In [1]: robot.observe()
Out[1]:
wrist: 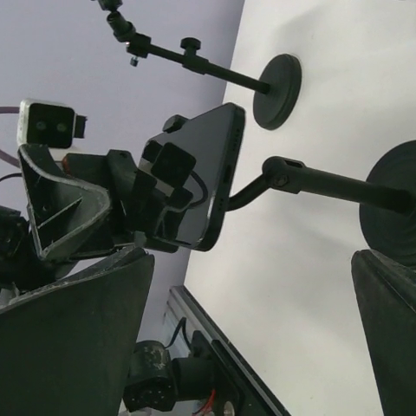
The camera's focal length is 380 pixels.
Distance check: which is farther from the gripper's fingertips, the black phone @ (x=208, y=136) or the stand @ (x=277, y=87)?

the stand

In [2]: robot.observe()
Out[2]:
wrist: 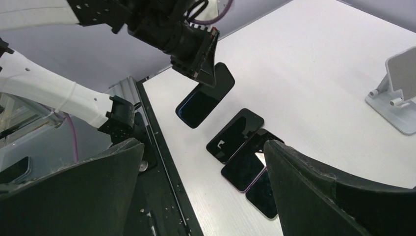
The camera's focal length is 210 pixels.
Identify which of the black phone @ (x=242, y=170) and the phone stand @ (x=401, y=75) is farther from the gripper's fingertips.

the phone stand

